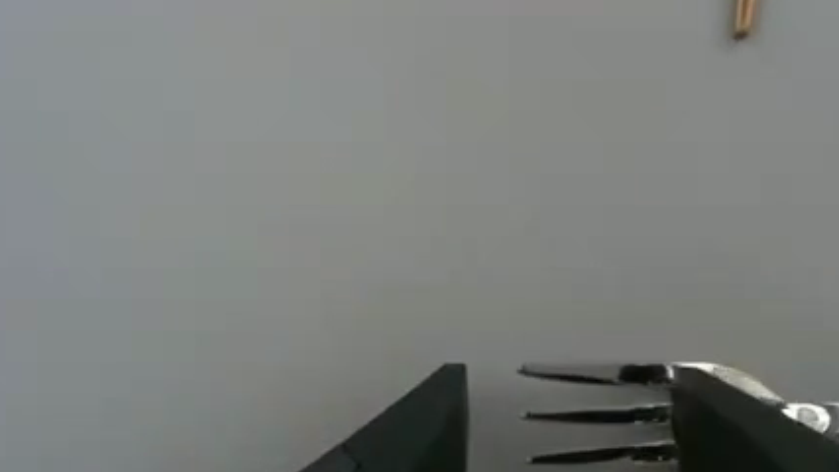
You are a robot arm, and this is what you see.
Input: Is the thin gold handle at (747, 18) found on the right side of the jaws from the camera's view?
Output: yes
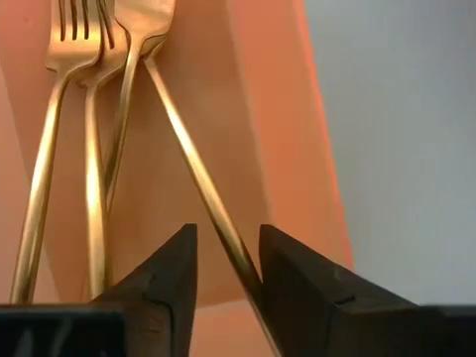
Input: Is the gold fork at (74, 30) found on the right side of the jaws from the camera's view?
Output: no
